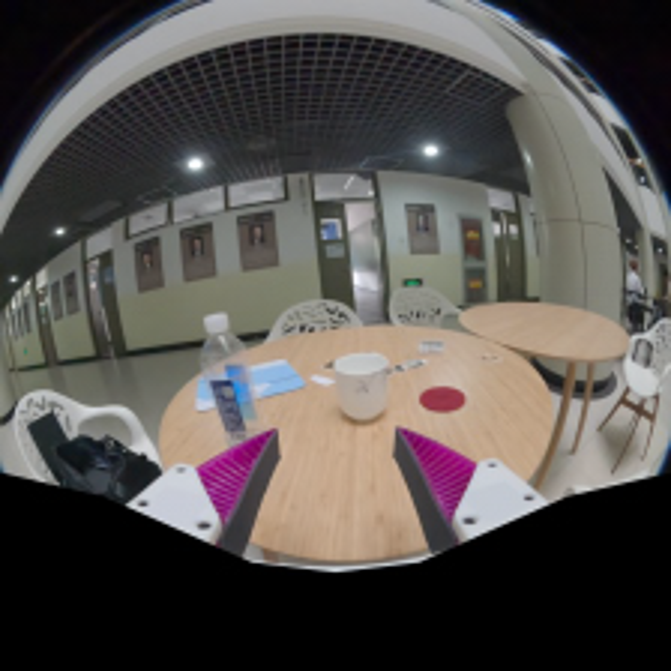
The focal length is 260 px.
[request] Okay, the white cup versus the blue cloth: which one's closer to the camera? Answer in a sentence.
[reply] It's the white cup.
[request] Which is the more faraway one, the round wooden table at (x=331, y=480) or the red coaster? Tell me briefly.
[reply] the red coaster
[request] How broad is the white cup? Answer in inches. No need to be exact. Tell me briefly.
[reply] Something like 3 inches.
